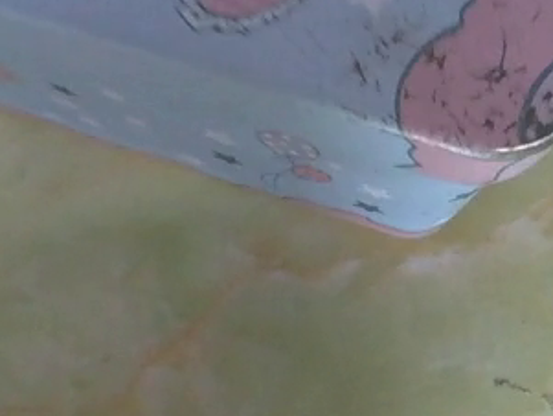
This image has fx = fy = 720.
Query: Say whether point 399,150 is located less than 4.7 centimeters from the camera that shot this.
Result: no
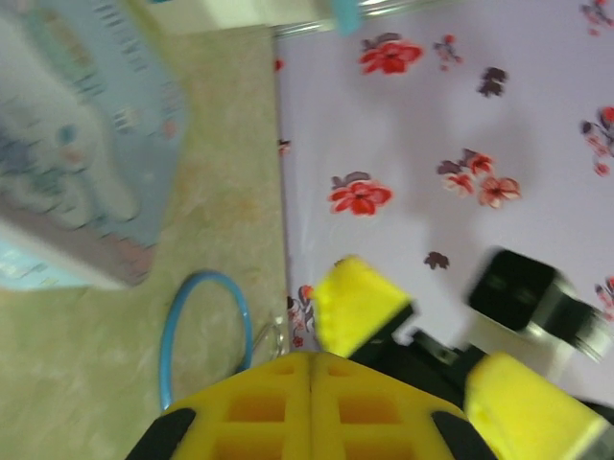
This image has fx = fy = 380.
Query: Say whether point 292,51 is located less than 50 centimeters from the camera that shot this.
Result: no
